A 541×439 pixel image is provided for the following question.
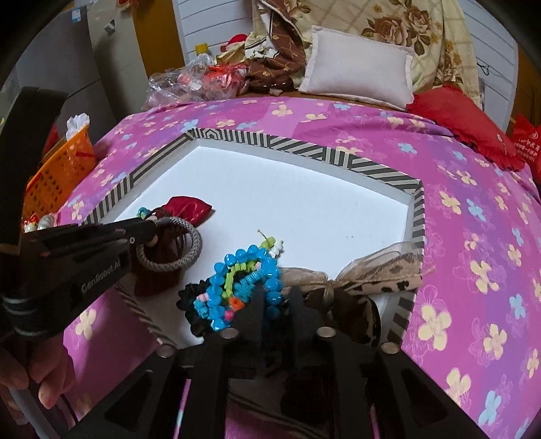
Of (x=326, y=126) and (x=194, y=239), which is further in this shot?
(x=326, y=126)

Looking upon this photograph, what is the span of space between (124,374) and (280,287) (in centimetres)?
15.5

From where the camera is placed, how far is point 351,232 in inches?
7.01

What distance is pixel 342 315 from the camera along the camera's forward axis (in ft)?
0.360

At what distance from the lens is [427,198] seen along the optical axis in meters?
0.201

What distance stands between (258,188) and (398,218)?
0.501 ft

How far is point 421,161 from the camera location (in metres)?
0.249

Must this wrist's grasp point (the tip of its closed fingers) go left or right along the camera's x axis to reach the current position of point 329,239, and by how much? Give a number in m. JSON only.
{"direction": "right", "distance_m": 0.048}

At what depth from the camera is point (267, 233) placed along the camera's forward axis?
186 mm

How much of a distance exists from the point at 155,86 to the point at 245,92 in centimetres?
34.9

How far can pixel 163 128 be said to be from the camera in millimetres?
435

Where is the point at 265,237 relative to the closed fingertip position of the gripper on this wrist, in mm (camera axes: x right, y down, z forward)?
(-7, -38, 54)

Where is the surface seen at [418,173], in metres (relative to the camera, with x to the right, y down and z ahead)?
(0.207, -0.094, 0.231)

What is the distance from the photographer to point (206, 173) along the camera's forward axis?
0.836ft

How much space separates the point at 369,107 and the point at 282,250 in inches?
18.39

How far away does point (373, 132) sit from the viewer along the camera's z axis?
296mm

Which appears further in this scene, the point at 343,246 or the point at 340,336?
the point at 343,246

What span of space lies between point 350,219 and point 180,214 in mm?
165

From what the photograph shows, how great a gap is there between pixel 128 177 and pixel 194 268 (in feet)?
0.576

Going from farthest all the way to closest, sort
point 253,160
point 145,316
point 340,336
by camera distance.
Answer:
point 253,160, point 145,316, point 340,336

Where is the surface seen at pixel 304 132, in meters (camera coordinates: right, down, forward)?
(0.048, -0.163, 0.285)

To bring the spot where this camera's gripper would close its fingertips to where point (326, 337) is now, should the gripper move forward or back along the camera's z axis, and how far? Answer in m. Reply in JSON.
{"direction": "back", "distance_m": 0.058}

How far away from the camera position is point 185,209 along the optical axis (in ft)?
0.643

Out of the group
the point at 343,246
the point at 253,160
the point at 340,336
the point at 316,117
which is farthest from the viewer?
the point at 316,117

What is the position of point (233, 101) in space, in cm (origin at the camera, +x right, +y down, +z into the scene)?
(-11.1, -39.1, 48.9)

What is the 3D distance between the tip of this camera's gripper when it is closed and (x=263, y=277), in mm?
16
